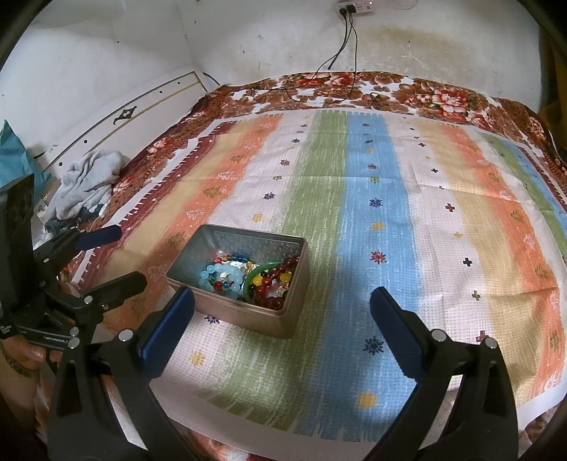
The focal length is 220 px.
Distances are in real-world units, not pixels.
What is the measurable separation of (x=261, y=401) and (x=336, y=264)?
0.190 m

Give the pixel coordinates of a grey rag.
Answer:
[87,181]

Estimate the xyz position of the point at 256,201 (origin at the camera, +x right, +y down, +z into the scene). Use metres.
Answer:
(-0.050, -0.050, 0.393)

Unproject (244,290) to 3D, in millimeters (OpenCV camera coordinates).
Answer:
(-48, 74, 255)

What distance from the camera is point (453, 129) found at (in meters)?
0.502

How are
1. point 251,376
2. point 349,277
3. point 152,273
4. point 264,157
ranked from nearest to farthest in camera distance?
point 251,376, point 349,277, point 152,273, point 264,157

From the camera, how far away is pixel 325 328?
0.217 meters

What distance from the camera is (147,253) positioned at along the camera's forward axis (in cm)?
34.0

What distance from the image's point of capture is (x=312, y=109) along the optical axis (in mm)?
694

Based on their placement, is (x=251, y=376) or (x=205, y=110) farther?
(x=205, y=110)

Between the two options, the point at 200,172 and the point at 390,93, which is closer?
the point at 200,172

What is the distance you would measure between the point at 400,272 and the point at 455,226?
146 millimetres

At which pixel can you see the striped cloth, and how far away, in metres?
(371, 198), 0.353 metres

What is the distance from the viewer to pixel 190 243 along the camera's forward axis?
0.254 m

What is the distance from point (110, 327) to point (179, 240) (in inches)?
7.89

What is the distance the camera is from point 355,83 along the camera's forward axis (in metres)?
0.805

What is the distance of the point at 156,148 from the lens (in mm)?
717

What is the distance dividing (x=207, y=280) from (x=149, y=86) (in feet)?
3.678

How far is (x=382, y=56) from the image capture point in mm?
721
